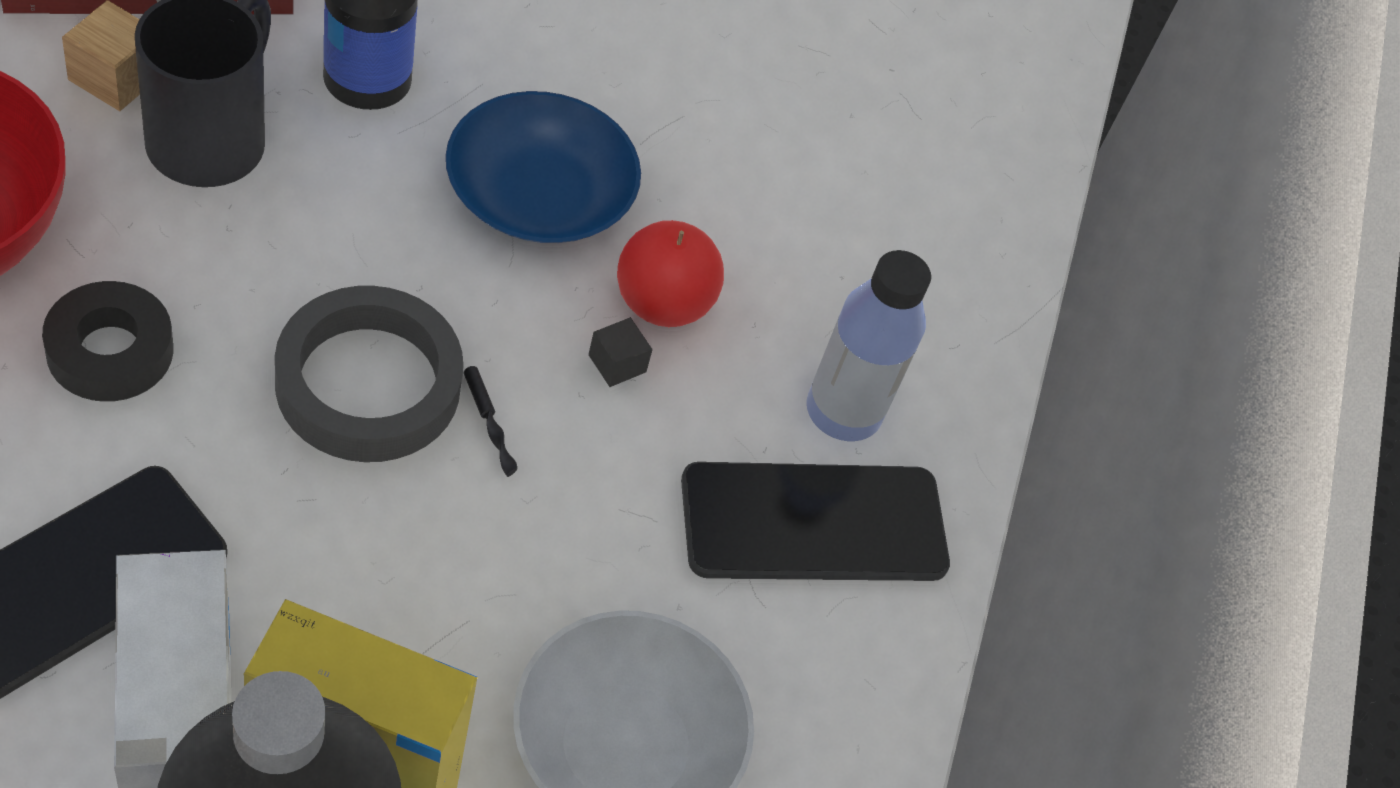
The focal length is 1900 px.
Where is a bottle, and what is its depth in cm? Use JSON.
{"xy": [870, 348], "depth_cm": 103.5}
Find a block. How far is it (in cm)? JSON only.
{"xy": [620, 352], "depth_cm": 108.5}
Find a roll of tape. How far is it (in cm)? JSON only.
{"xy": [111, 369], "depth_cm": 102.7}
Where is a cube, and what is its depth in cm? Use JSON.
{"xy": [104, 55], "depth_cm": 112.0}
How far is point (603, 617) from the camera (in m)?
0.980
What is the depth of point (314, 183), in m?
1.145
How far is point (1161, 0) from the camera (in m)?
2.422
